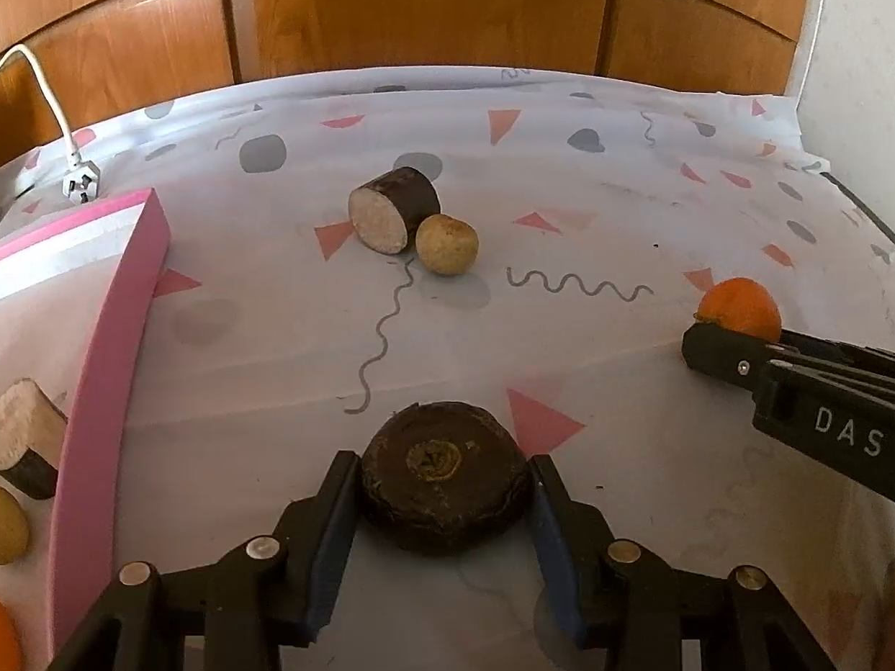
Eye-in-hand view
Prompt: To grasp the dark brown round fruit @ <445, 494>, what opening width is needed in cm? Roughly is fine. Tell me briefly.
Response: 4 cm wide.

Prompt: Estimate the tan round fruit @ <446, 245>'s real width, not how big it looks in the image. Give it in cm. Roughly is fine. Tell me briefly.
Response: Best guess: 3 cm.

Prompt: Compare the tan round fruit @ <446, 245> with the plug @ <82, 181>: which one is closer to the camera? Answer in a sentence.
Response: The tan round fruit is nearer.

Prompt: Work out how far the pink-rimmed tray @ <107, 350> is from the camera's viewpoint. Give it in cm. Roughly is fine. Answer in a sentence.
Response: The depth is 11 cm.

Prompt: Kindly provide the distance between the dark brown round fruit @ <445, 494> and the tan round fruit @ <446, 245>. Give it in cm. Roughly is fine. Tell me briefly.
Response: Straight line: 11 cm.

